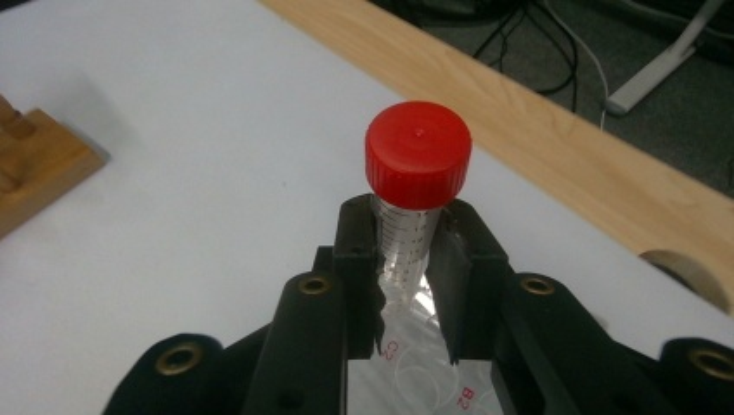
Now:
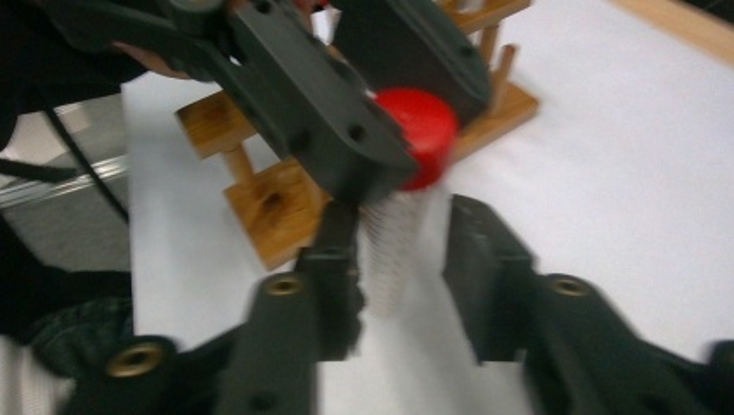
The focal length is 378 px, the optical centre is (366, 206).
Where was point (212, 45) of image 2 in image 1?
moved
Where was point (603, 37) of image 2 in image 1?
[223, 40]
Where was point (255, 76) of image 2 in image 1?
moved
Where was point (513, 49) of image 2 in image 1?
out of view
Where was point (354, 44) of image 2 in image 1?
moved
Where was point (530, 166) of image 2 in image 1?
[70, 241]
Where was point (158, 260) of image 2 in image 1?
out of view
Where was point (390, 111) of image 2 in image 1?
moved
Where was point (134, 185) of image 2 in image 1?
out of view
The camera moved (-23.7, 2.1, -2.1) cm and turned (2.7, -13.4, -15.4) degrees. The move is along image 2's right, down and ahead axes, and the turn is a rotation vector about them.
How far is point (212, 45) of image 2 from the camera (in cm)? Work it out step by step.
Match in image 1: it moved, so can't triangulate
Estimated depth ≈ 6.8 cm
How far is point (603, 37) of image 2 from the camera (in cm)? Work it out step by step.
Match in image 1: (223, 40)
Lens distortion: small
With the camera's turn undone = (223, 40) rotated by (-2.7, 13.4, 15.4) degrees = (361, 49)
Disparity in x = 361 - 603 = -242 px
Pixels from centre = 361 - 366 = -5 px
Depth = (focal length × move right - pixels from centre × move ahead) / disparity = (378 × (-23.7) - (-5) × (-2.1)) / (-242) = (-8958.6 - 10.5) / (-242) = -8969.1 / (-242) = 37.1 cm
